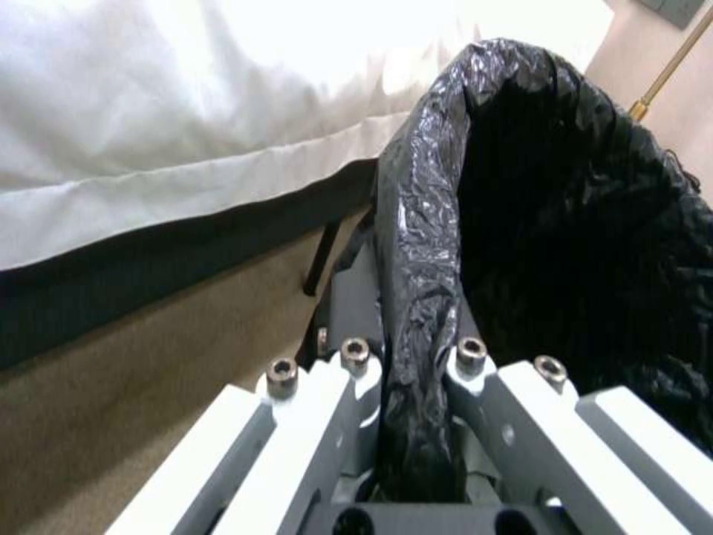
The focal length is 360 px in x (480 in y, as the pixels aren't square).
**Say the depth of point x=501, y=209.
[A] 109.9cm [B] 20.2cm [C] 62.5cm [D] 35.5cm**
B

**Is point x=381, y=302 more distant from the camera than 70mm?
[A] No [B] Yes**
B

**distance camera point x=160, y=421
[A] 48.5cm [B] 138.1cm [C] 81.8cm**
A

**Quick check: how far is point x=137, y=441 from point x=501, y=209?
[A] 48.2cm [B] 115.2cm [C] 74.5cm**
A

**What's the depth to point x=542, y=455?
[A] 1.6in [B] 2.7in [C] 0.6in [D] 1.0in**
B

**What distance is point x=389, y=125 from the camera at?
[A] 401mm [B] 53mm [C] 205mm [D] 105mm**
A

